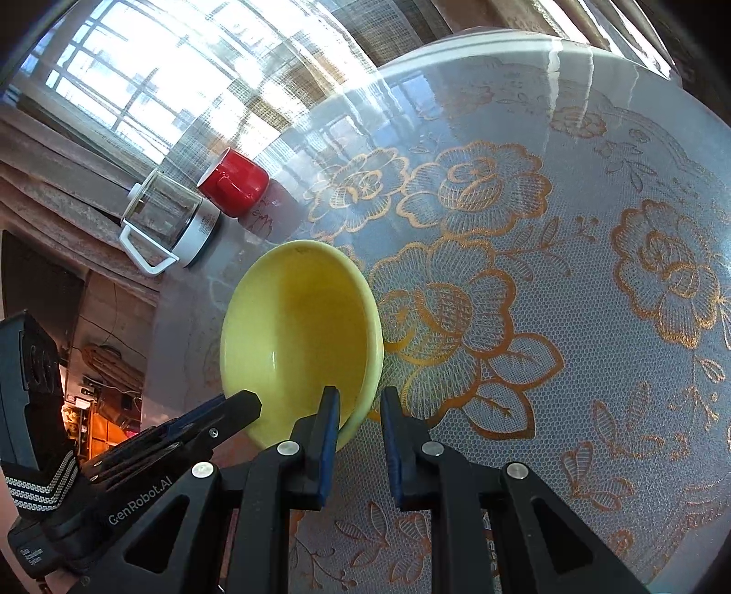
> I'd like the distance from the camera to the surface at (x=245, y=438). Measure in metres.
About 0.199 m.
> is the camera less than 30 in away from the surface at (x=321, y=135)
yep
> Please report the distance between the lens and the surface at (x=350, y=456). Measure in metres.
About 0.146 m.
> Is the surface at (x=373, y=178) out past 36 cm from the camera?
nope
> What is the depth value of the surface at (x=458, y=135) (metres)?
It's 0.200 m away.
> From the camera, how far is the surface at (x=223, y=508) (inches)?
Roughly 2.3 in.
